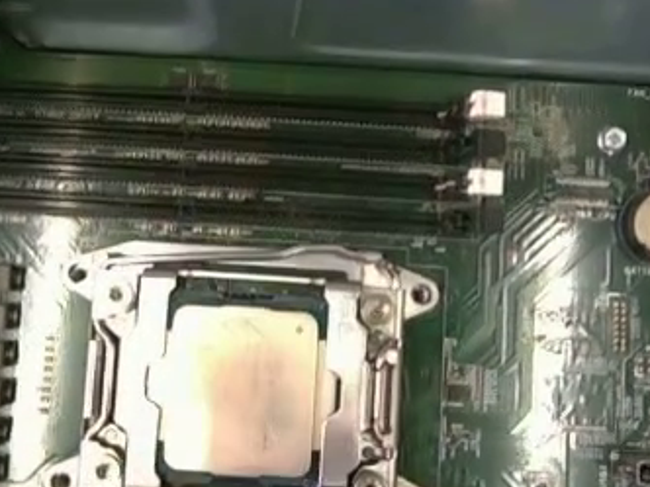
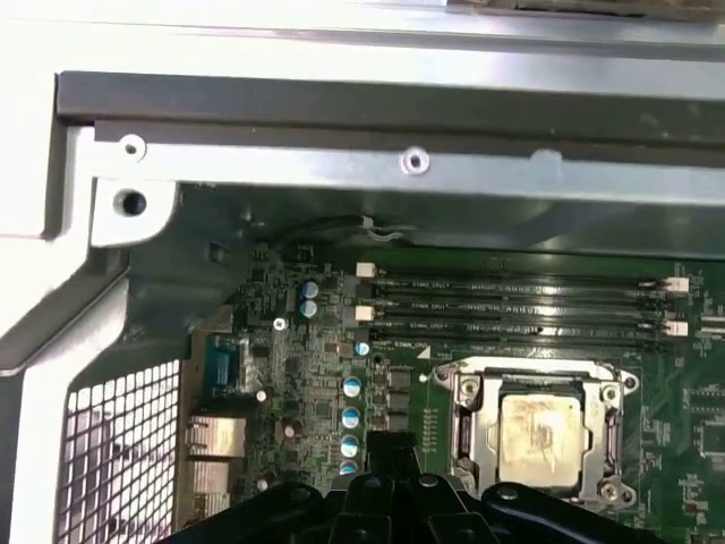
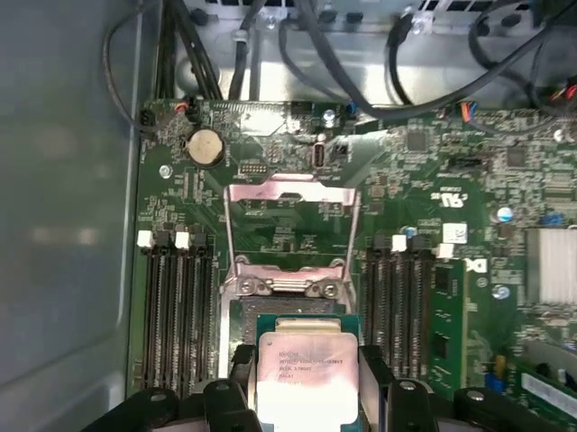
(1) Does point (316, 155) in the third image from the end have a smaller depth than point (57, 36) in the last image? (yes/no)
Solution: No.
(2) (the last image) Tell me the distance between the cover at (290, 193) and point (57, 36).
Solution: Roughly 5.0in.
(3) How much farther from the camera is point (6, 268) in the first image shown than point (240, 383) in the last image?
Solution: 3.3in.
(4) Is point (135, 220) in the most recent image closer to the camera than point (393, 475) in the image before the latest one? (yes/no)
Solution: No.
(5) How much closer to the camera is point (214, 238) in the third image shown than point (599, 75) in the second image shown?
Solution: 2.0in.
